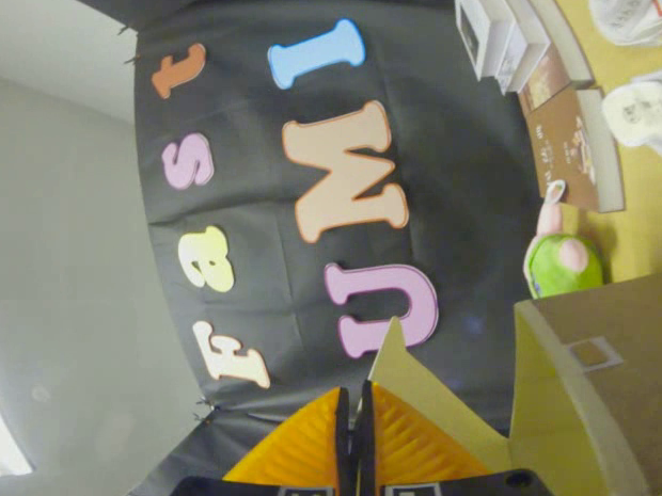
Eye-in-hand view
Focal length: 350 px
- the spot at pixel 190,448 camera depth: 4 feet
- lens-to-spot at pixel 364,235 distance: 3 feet
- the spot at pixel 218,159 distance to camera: 4 feet
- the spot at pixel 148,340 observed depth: 6 feet
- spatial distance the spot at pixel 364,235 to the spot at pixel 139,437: 6 feet
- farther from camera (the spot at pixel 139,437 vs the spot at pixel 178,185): the spot at pixel 139,437
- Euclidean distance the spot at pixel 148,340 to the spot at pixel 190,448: 3 feet
